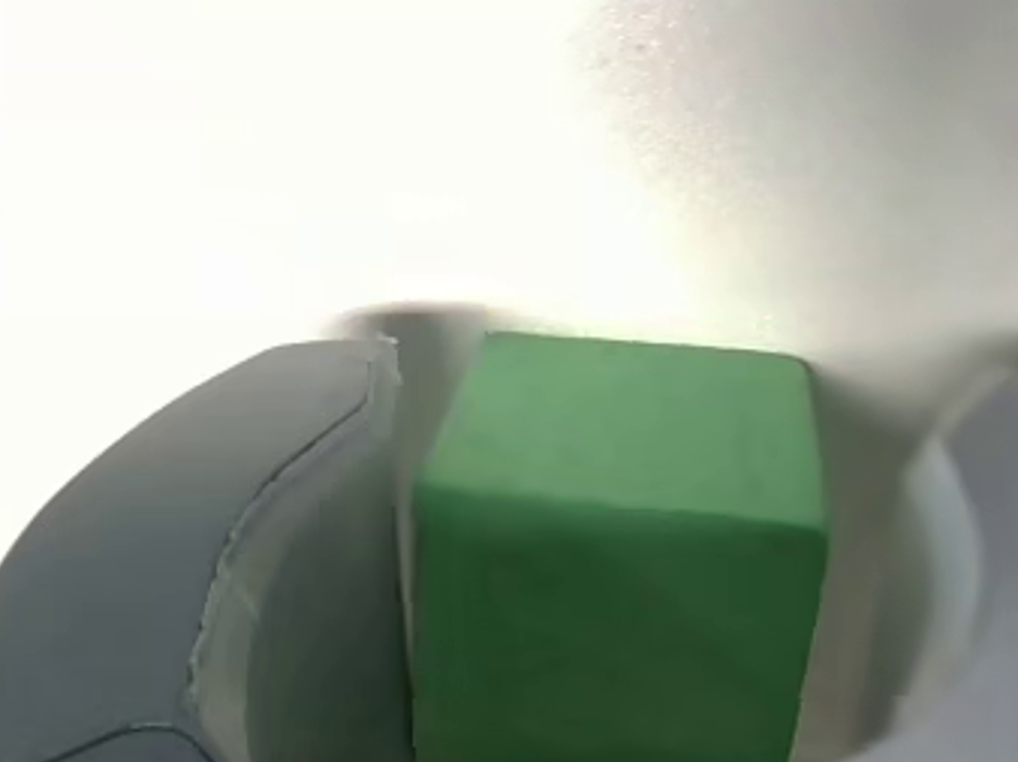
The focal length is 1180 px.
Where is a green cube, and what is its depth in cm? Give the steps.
Pixel: (621, 561)
Edge pixels: (403, 573), (830, 539)
Apparent size = sqrt((830 - 403)^2 + (573 - 539)^2) = 428 px
True size ≈ 4.1 cm
Distance from the camera = focal length * true size / apparent size = 1180 * 4.1 / 428 = 11.3 cm
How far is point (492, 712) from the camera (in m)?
0.123
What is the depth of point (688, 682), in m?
0.116
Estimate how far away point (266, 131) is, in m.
0.144
